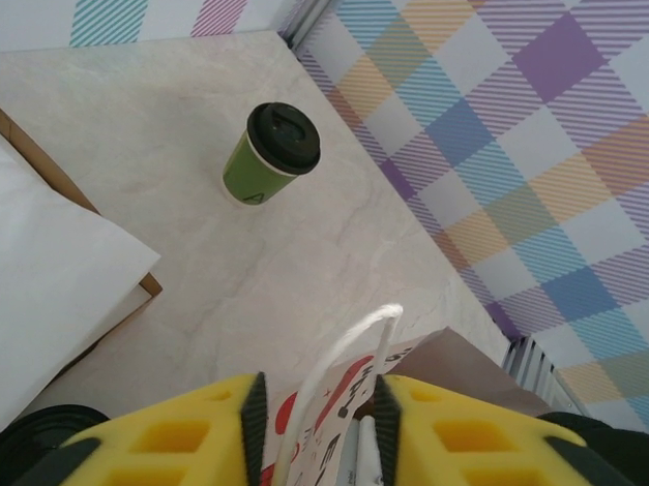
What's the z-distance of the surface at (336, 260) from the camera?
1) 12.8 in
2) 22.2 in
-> 2) 22.2 in
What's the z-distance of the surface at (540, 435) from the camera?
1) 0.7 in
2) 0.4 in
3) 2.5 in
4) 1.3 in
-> 3) 2.5 in
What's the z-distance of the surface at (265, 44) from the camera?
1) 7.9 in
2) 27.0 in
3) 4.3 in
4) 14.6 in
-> 2) 27.0 in
